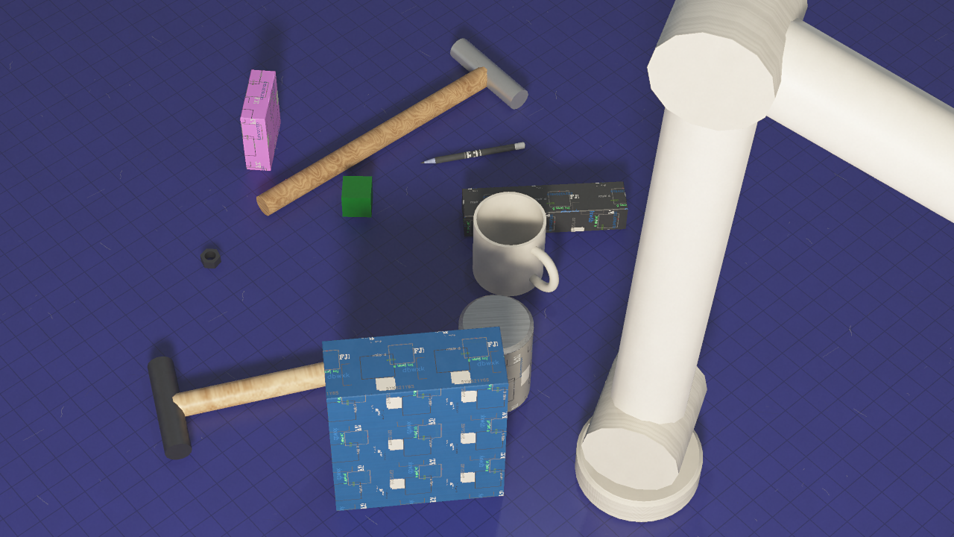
1. So how far away from us is the mug @ column 511, row 262 in this picture?
Around 1.91 m
2. Looking at this photo, what's the depth of the hammer @ column 401, row 124?
Around 2.08 m
3. The box @ column 417, row 417 and the cube @ column 357, row 196: which one is nearer to the camera?
The box
4. distance camera pixel column 35, row 136
Around 2.09 m
